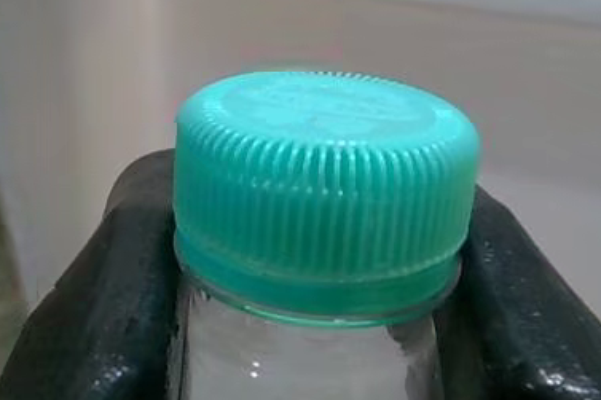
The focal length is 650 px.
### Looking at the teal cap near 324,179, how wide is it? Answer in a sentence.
My estimate is 1.2 in.

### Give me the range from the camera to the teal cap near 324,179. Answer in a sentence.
Its depth is about 2.3 in.

